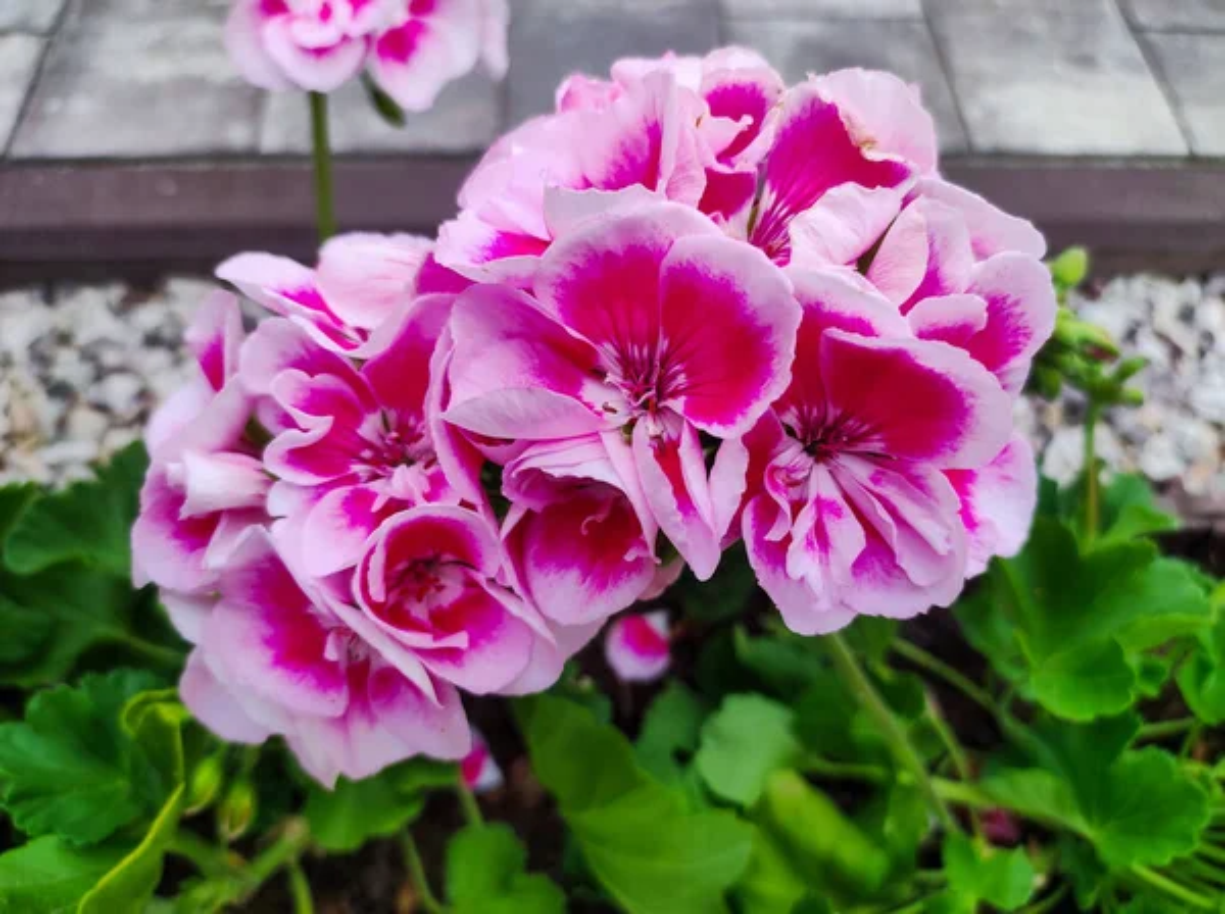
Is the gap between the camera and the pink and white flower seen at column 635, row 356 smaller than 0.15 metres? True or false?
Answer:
false
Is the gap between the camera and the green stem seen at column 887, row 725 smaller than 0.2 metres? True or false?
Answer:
false
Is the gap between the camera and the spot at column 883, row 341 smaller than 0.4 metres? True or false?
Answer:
true
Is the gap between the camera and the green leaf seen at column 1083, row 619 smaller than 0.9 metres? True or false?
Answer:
true
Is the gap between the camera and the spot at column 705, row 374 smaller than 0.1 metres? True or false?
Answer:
false
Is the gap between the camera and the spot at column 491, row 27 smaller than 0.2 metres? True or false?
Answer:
false
